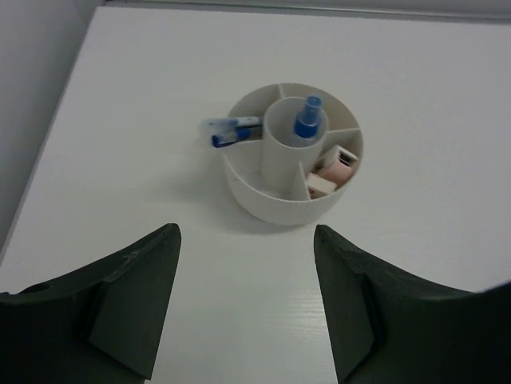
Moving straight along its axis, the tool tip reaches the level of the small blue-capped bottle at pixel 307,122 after 14.3 cm.
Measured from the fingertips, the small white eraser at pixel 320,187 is 17.7 cm away.
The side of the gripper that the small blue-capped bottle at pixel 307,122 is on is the right.
